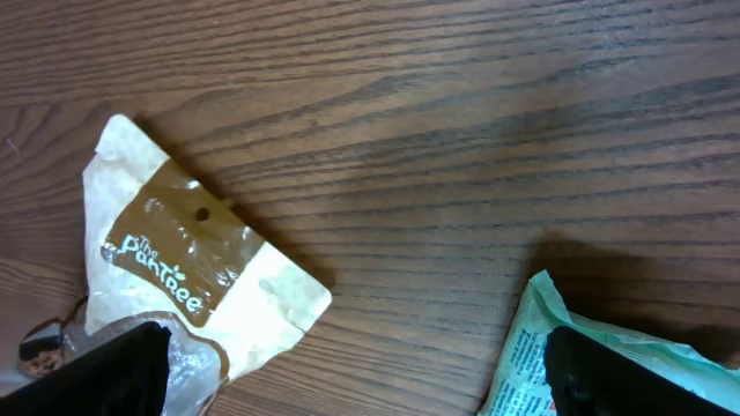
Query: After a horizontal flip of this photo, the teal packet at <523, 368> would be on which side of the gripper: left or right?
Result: Left
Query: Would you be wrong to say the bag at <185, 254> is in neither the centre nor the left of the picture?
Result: Yes
